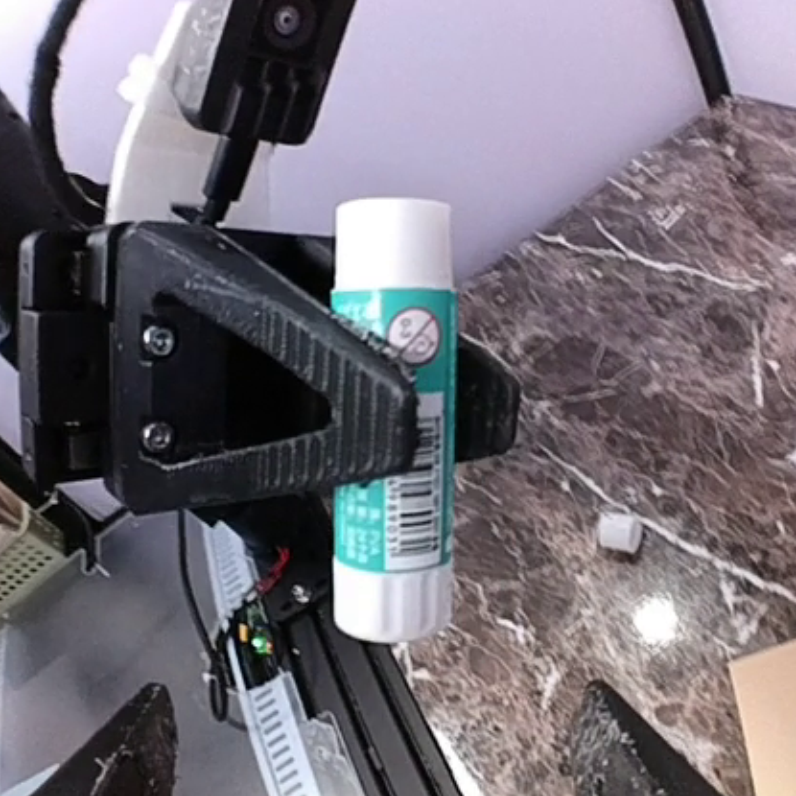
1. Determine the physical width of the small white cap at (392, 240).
2.0 cm
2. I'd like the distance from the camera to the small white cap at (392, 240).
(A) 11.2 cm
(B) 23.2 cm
(A)
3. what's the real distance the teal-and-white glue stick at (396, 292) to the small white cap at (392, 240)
0.9 cm
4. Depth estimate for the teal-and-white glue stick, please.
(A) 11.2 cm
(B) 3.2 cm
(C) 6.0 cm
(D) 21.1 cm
(A)
